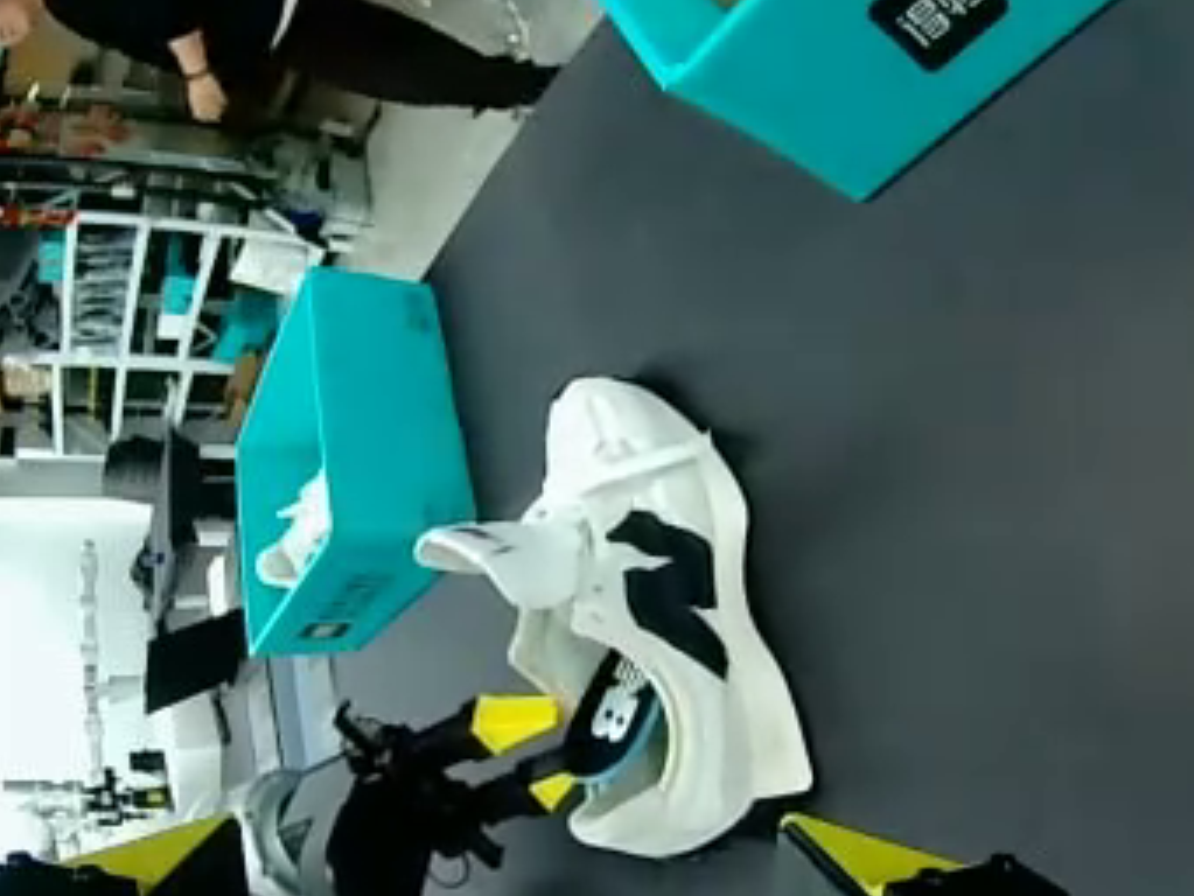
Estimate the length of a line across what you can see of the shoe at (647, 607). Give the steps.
Real span ~ 13.8 cm
Endpoints: (525, 677), (745, 553)
Apparent span = sqrt((745 - 525)**2 + (677 - 553)**2) = 253 px
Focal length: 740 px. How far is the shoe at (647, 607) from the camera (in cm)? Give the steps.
Distance = focal length * real span / apparent span = 740 * 13.8 / 253 = 40.4 cm
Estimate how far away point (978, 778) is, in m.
0.274
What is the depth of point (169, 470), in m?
3.515
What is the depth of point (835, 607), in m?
0.348
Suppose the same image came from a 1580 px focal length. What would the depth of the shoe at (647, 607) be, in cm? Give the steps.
Distance = focal length * real span / apparent span = 1580 * 13.8 / 253 = 86.2 cm
